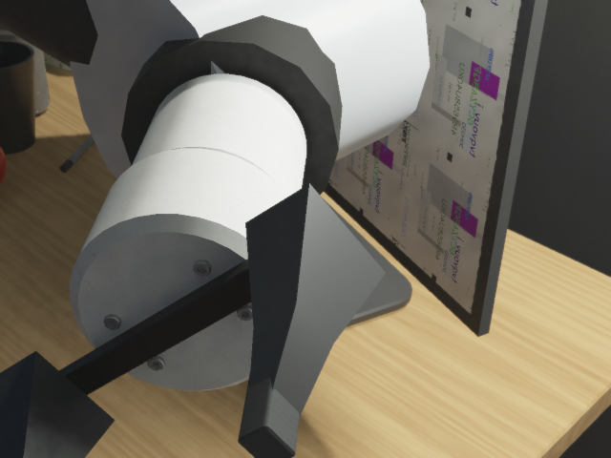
I want to know how far the point at (105, 231) is from the camera.
1) 43 cm
2) 9 cm
3) 15 cm
4) 25 cm
4

From this vantage point, how far off is the point at (135, 296)?
1) 26 cm
2) 14 cm
1

what depth is the point at (459, 93) at
1) 50 cm
2) 159 cm
3) 284 cm
4) 89 cm
1

What distance separates the point at (105, 231) from the point at (518, 225)?
1) 101 cm
2) 30 cm
3) 16 cm
4) 55 cm
1

Camera distance of the point at (61, 24)?
1) 21 cm
2) 69 cm
3) 38 cm
4) 12 cm
3

Taking 13 cm as the threshold, is the point at (152, 315) beyond it from the camera?
1) No
2) Yes
2

